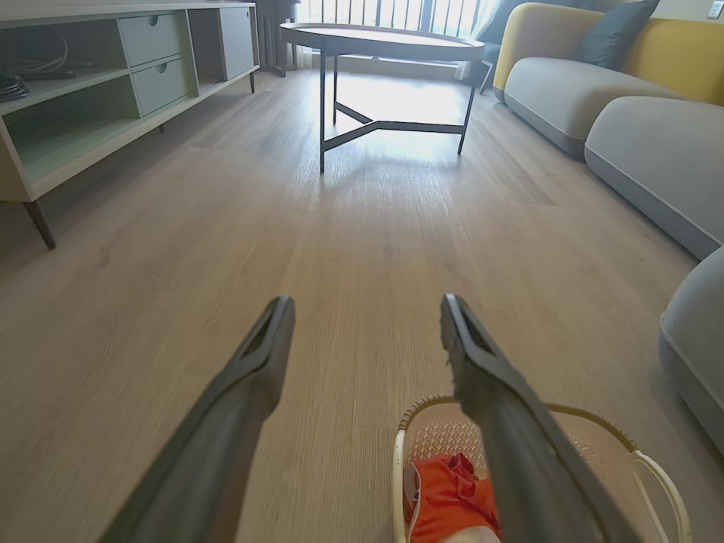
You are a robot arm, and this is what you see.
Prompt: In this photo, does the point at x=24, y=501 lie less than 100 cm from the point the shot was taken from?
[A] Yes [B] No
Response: [A]

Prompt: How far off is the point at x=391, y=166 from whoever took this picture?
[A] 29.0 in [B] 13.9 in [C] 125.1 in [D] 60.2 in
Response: [D]

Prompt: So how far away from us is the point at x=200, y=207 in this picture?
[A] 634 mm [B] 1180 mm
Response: [B]

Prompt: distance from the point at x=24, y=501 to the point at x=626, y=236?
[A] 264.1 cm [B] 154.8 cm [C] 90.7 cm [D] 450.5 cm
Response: [B]

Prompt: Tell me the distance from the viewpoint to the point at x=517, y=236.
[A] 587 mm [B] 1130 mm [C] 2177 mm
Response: [B]

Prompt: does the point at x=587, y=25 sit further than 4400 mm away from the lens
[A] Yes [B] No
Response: [B]

